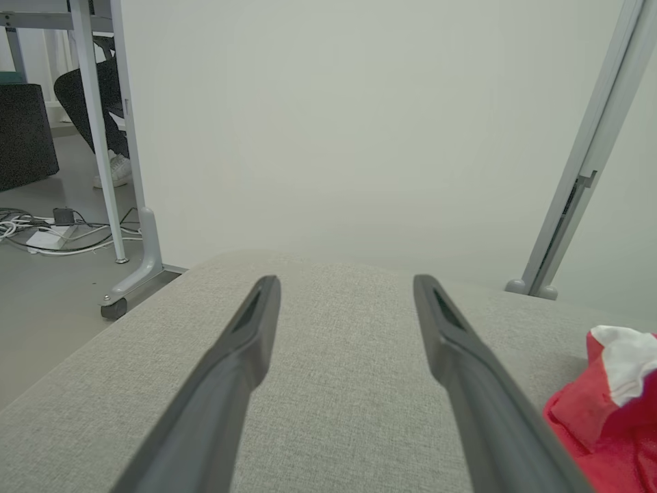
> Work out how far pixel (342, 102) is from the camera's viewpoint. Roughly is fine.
69 centimeters
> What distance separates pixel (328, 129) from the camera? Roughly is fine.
72 centimeters
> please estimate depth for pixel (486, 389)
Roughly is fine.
6 centimeters
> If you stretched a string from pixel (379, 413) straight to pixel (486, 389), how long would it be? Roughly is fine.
19 centimeters
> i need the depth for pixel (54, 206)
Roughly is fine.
154 centimeters
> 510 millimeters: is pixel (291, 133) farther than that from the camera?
Yes
